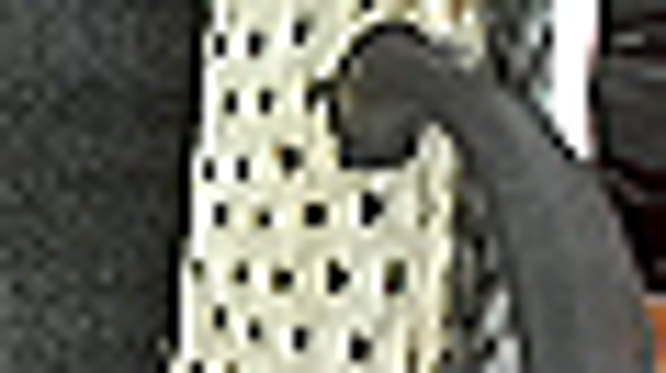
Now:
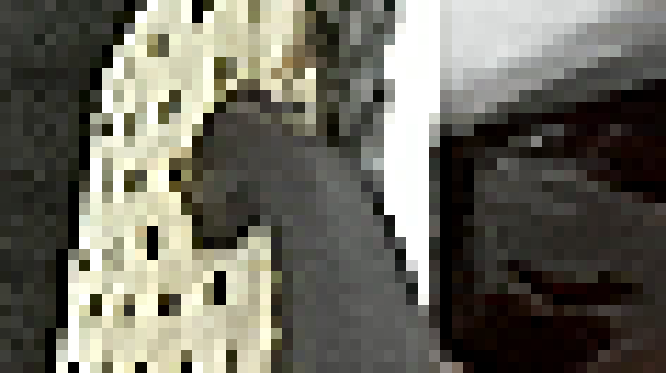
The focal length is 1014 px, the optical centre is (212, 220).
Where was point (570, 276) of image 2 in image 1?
[661, 166]
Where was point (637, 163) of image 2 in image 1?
out of view
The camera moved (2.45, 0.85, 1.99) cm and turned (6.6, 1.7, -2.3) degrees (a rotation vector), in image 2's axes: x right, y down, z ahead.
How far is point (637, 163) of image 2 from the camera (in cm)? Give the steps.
Same point in image 1: out of view, so can't triangulate
Depth by eye ≈ 23.8 cm
